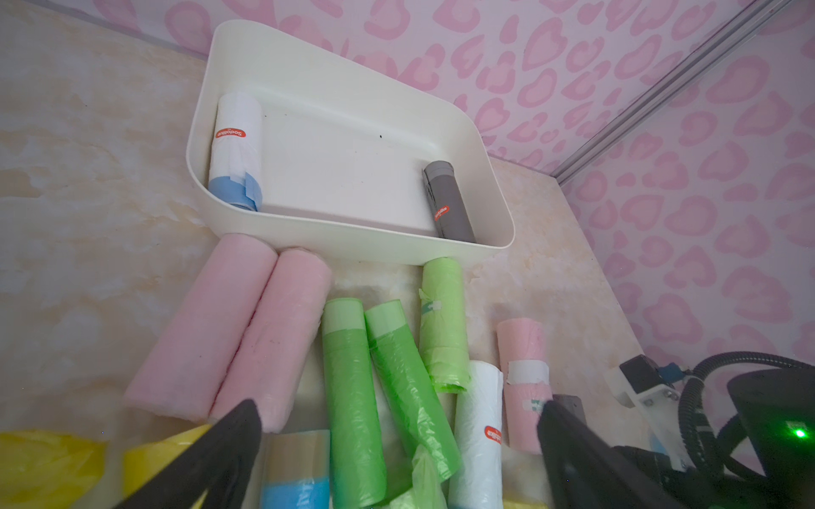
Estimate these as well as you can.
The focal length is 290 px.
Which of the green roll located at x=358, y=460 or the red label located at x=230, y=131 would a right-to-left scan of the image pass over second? the red label
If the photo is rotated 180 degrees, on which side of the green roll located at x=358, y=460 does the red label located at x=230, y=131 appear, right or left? right
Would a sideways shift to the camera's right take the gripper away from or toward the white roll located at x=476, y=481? toward
